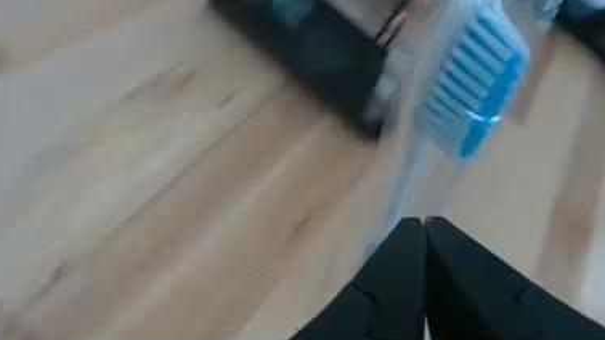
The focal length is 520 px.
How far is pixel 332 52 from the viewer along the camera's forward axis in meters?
0.365

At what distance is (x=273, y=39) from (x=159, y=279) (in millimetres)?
174

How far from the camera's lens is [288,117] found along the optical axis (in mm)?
335

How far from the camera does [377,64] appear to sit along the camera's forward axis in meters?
0.373

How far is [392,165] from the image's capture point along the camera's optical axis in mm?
347

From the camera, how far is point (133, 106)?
0.979 ft

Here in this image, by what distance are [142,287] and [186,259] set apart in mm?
24

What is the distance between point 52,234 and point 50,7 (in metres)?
0.140

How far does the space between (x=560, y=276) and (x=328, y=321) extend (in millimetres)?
343

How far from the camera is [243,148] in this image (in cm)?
31.1

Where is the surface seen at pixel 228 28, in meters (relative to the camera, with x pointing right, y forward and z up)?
(-0.049, 0.357, 0.096)

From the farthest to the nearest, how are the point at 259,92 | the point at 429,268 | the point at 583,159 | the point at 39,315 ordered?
the point at 583,159, the point at 259,92, the point at 39,315, the point at 429,268

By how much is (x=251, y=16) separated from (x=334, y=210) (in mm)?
144

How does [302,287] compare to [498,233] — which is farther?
[498,233]

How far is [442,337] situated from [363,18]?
1.077 ft

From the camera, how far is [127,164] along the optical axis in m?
0.280

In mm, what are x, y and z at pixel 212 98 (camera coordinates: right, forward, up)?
(-53, 321, 43)

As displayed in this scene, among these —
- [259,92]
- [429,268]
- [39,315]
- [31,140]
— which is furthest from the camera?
[259,92]

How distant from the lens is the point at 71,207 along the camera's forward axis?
10.19 inches

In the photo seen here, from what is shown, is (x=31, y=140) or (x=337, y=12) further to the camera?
(x=337, y=12)

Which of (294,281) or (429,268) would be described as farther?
(294,281)

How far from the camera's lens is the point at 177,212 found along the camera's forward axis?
27.6 cm

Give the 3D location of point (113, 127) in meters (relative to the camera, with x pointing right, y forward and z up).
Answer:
(-0.097, 0.287, 0.023)
